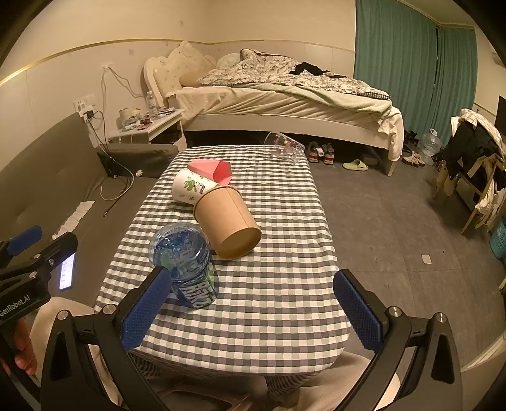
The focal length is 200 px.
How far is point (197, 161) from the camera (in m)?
0.43
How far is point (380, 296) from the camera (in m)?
0.70
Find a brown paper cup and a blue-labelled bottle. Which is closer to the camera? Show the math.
Brown paper cup: pixel (231, 229), depth ~ 25.6 cm
Blue-labelled bottle: pixel (180, 247), depth ~ 19.9 cm
Comparison: 19.9 < 25.6
Answer: blue-labelled bottle
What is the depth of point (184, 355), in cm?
18.8
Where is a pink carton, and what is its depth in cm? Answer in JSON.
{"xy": [217, 170], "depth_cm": 39.4}
